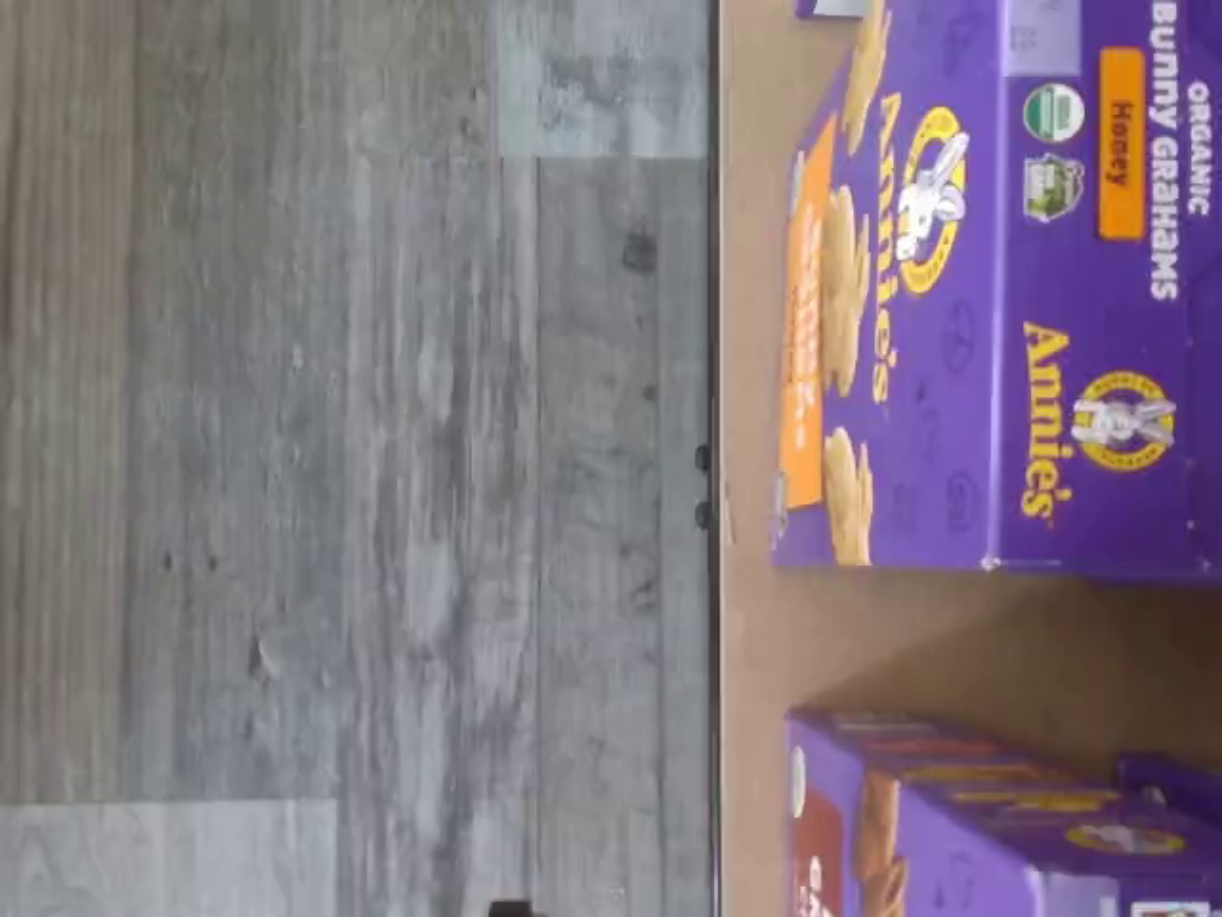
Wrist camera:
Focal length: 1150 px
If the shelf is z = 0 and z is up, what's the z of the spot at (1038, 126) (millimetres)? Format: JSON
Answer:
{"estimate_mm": 200}
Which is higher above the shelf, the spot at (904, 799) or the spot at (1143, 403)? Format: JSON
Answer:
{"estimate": "spot at (1143, 403)"}
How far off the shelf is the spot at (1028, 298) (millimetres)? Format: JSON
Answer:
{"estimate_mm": 200}
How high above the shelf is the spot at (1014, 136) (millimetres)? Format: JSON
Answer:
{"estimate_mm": 199}
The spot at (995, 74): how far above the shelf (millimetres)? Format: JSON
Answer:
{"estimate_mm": 197}
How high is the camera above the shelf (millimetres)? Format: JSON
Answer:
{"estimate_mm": 385}
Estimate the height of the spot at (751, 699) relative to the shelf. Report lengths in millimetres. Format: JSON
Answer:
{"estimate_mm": 0}
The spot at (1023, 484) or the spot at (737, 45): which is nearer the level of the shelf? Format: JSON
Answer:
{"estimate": "spot at (737, 45)"}
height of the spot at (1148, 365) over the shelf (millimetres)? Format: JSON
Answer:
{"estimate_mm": 201}
